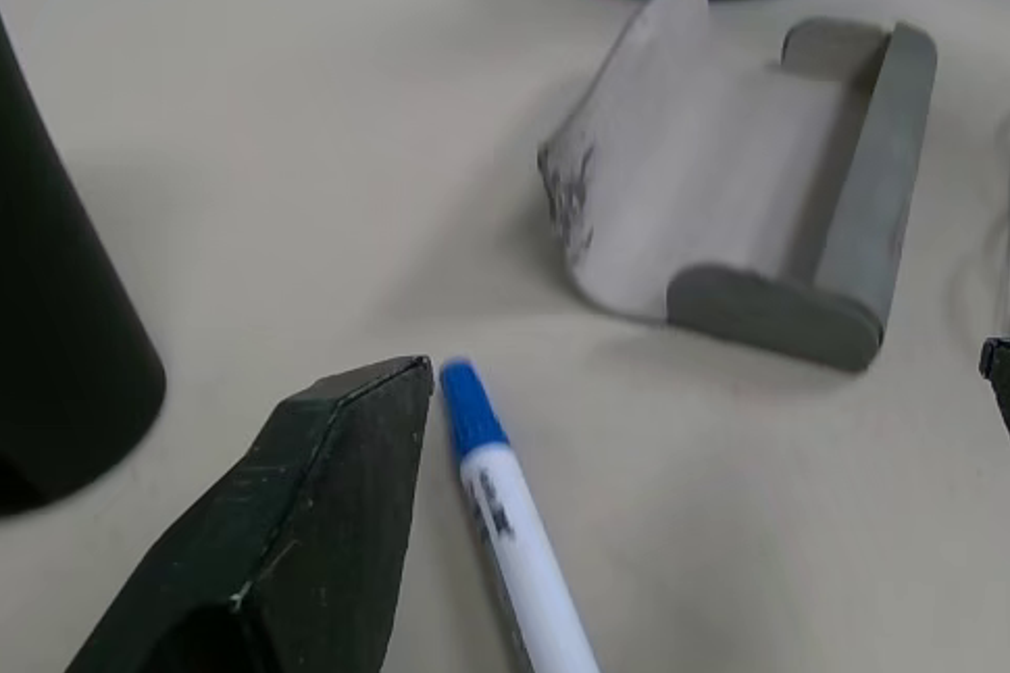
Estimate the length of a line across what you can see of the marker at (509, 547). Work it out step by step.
Actual size: about 1.0 cm
Opposite edges: (489, 555), (546, 533)
Size in the image = sqrt((546 - 489)^2 + (555 - 533)^2) = 61 px
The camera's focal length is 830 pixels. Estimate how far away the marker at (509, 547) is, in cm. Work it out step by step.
Depth = focal length * actual size / size in the image = 830 * 1.0 / 61 = 13.6 cm
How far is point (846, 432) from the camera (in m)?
0.17
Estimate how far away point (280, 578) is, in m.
0.06
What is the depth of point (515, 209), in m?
0.23
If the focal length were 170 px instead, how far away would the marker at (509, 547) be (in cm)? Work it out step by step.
Depth = focal length * actual size / size in the image = 170 * 1.0 / 61 = 2.8 cm
